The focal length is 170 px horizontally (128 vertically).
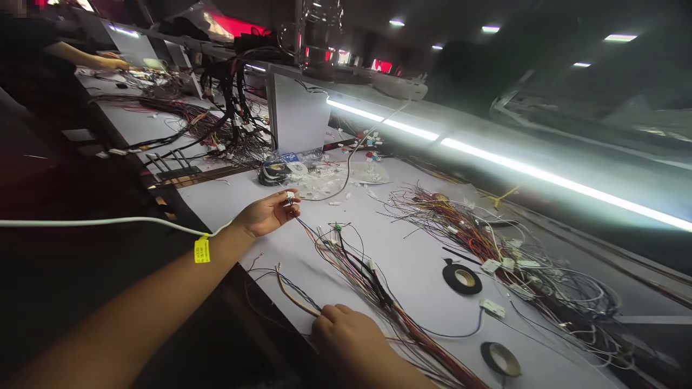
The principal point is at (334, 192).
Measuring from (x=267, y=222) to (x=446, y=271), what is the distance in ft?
1.39

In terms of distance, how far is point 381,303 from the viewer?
12.17 inches

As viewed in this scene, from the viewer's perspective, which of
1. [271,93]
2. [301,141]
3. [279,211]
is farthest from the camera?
[301,141]

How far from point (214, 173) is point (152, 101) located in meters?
0.84

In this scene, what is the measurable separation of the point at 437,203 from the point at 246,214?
1.794 feet

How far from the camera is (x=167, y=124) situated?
73.4 cm

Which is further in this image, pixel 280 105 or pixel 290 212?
pixel 280 105

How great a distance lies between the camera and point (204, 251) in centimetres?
19.3

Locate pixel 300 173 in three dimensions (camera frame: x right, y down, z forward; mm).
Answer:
(-115, -86, 576)

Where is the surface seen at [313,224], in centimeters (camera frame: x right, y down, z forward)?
(-5.5, 10.8, 44.4)

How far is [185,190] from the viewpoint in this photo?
46.7cm

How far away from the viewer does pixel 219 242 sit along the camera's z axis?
273mm

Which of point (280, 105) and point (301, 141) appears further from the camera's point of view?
point (301, 141)

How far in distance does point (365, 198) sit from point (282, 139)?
0.40 metres

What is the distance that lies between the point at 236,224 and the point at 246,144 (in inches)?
20.67

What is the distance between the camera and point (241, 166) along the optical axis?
0.60 meters

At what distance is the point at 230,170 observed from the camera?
572 millimetres

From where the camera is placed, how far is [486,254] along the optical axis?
441mm

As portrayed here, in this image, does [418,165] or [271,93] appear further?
[418,165]

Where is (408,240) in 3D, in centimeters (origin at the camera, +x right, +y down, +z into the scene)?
(19.8, 16.9, 45.6)

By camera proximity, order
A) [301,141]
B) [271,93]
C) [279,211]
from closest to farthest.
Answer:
[279,211] → [271,93] → [301,141]

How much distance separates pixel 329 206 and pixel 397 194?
26.2 cm

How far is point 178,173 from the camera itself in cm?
52.0
